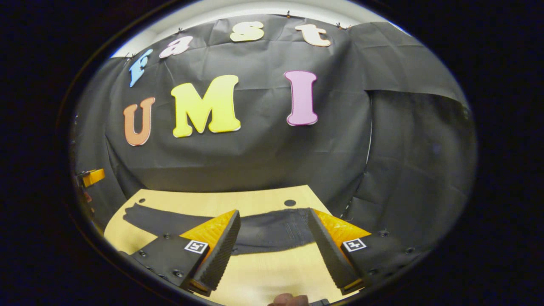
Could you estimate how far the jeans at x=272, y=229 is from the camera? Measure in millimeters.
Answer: ~407 mm
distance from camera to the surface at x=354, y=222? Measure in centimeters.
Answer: ~78.5 cm
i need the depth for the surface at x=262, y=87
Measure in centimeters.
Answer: ~55.4 cm
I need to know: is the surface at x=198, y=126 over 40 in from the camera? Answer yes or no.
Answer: no
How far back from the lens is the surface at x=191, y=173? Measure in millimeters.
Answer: ~608 mm
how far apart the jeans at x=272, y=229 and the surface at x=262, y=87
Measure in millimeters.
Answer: ~667 mm
